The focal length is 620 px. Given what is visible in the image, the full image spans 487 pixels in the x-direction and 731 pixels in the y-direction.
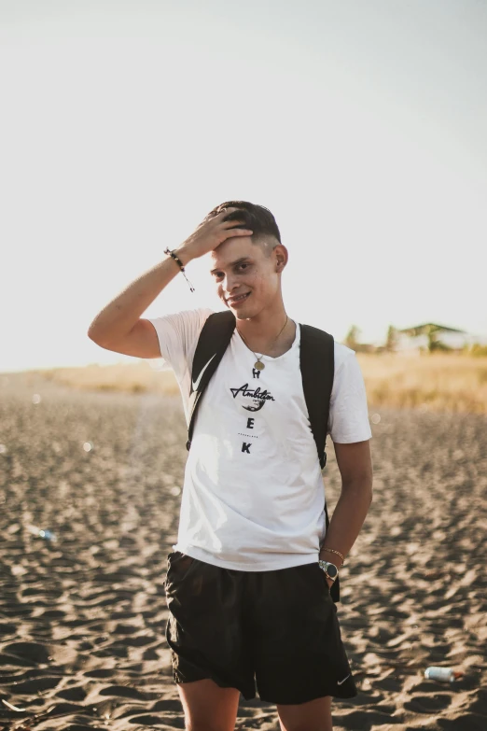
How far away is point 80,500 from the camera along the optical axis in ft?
39.5

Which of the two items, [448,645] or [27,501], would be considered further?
[27,501]

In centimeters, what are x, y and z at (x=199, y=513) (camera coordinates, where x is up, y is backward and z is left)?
(-61, -256, 18)

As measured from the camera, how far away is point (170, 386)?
5262 cm

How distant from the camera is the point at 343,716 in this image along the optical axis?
4.30 metres

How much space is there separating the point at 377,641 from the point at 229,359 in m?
4.03

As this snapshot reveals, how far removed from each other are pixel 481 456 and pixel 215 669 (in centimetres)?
1569

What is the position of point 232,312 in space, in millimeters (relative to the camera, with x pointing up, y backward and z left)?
(230, -2686, 46)

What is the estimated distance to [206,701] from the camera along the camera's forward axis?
243 cm

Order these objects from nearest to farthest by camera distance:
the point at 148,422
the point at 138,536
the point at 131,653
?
the point at 131,653 → the point at 138,536 → the point at 148,422

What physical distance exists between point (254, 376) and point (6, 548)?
735 centimetres

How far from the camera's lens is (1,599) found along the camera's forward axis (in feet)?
21.5

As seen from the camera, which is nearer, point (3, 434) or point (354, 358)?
point (354, 358)

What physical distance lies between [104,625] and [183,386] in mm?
4120

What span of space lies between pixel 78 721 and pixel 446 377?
3481cm

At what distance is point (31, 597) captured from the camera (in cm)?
668

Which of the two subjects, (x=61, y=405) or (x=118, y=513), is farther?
(x=61, y=405)

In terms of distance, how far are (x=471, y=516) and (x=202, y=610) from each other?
8.77 meters

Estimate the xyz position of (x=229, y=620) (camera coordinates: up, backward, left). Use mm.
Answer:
(-982, -2398, 56)

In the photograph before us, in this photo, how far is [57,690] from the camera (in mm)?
4633

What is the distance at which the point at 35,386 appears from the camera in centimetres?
7356

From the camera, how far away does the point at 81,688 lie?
4668 millimetres

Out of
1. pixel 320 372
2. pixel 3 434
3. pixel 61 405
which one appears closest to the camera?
pixel 320 372
